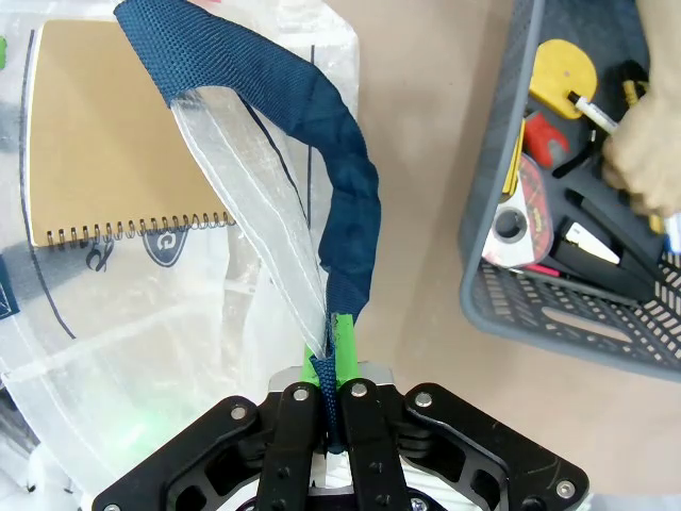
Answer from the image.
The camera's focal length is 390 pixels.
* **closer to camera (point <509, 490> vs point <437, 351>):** Point <509, 490>.
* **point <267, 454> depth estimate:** 8 centimeters.
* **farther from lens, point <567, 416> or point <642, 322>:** Point <567, 416>.
